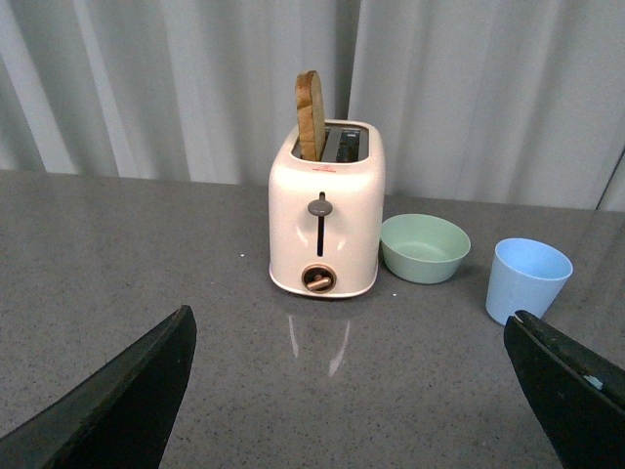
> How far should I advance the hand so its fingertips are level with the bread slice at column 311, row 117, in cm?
~34.5 cm
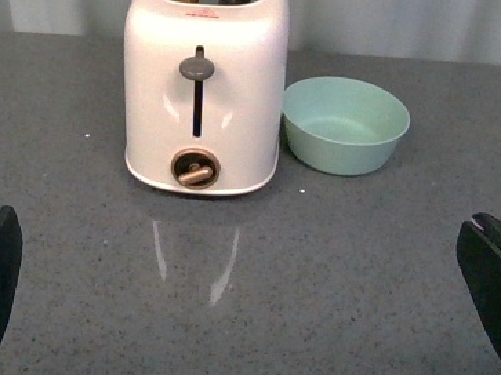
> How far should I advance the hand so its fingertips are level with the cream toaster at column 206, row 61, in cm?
~26.0 cm
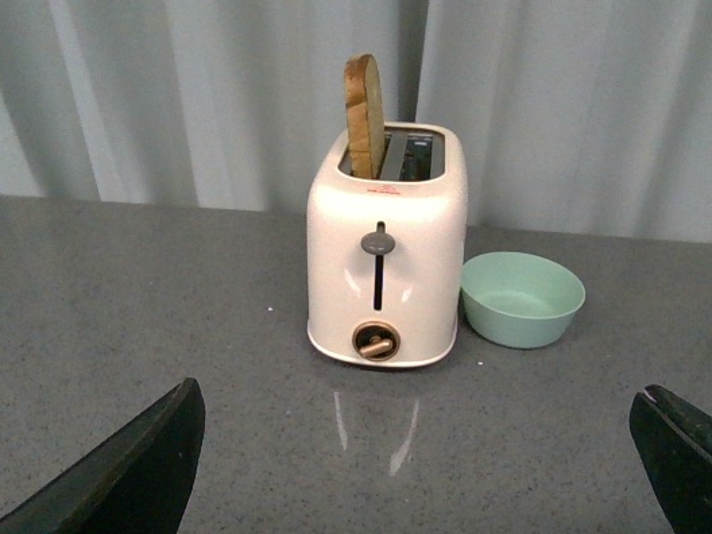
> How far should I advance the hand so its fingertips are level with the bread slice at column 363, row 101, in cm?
~34.9 cm
